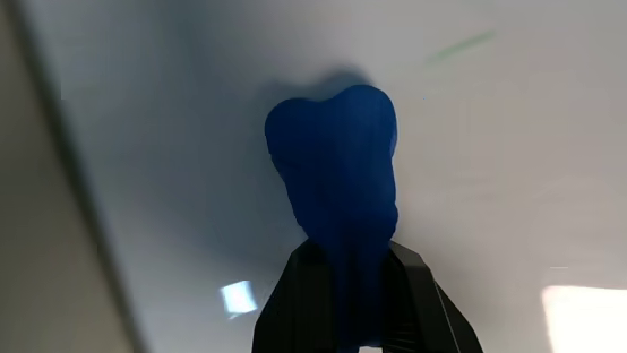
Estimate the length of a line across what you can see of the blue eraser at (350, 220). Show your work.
True size ≈ 7.2 cm
Endpoints: (325, 101), (377, 346)
Size in the image = √((377 - 325)² + (346 - 101)²) = 250 px
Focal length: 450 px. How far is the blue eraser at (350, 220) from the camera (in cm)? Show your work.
Depth = focal length × true size / size in the image = 450 × 7.2 / 250 = 13.0 cm
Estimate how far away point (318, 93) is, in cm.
13.9
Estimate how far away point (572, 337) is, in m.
0.175
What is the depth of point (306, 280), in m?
0.105
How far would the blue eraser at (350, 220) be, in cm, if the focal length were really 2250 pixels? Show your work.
Depth = focal length × true size / size in the image = 2250 × 7.2 / 250 = 64.8 cm
